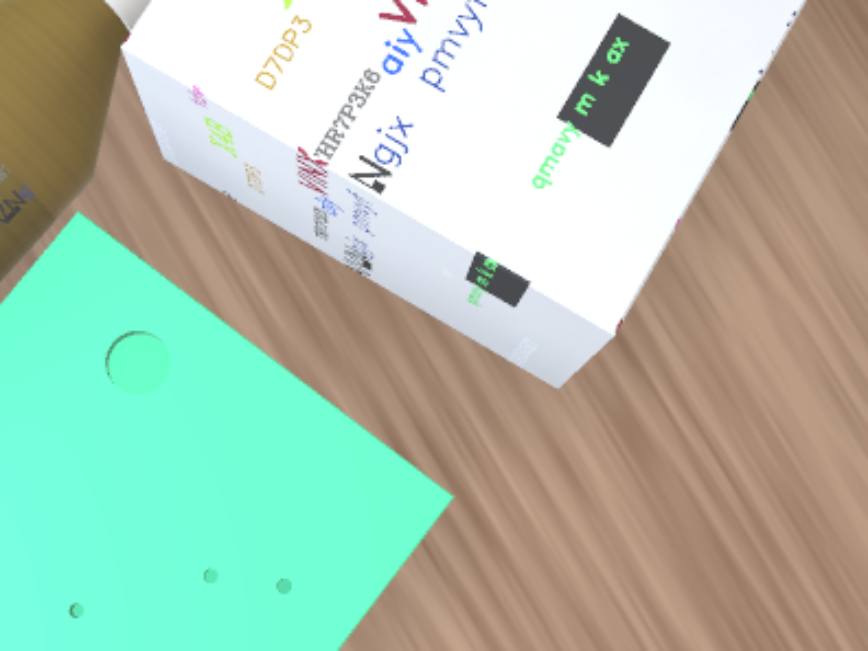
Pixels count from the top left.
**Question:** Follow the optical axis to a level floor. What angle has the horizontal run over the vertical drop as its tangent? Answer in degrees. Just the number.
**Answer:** 13

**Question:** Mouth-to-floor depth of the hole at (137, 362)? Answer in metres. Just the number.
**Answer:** 0.005

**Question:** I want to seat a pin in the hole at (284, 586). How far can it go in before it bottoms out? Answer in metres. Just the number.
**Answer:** 0.008

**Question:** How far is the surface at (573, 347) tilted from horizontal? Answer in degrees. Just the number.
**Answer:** 90

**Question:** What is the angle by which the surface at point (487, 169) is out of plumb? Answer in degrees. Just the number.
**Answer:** 90

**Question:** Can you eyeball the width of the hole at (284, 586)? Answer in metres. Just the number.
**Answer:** 0.004

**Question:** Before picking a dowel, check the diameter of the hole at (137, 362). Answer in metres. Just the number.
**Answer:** 0.019

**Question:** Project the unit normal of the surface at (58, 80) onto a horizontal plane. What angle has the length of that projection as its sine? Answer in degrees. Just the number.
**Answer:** 45

